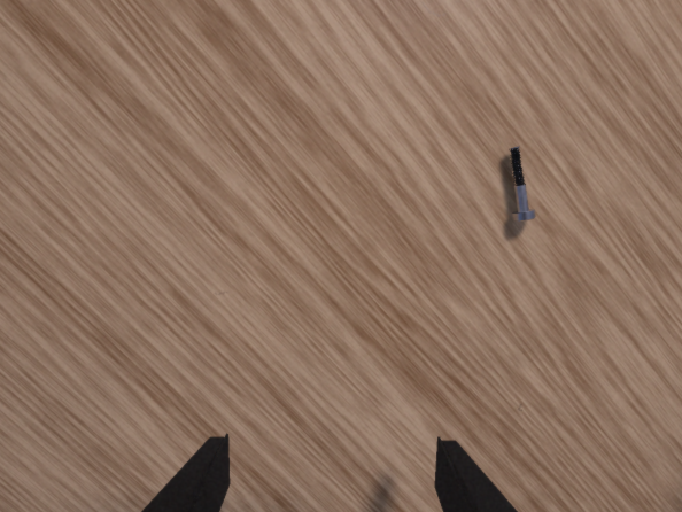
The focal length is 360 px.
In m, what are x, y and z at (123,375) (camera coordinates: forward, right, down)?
(0.108, -0.065, 0.036)

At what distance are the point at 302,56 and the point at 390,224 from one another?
0.050 metres

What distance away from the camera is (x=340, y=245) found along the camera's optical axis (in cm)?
10.3

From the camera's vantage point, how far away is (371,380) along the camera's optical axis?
11.0 centimetres

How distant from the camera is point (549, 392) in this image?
112 millimetres

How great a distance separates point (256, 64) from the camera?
0.095 m

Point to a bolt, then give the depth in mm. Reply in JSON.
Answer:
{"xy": [520, 189], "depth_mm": 98}

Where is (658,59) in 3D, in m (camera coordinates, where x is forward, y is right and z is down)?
(0.098, 0.084, -0.052)

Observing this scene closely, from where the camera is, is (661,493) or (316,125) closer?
(316,125)

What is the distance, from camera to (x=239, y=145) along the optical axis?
98 millimetres

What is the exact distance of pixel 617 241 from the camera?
10.5 cm

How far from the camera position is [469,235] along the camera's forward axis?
0.341 ft

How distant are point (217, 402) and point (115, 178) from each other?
0.071m

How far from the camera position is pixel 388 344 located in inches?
4.27

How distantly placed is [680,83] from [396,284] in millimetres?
93

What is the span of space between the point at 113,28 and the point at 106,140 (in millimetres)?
28

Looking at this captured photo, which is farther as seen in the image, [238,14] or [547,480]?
[547,480]
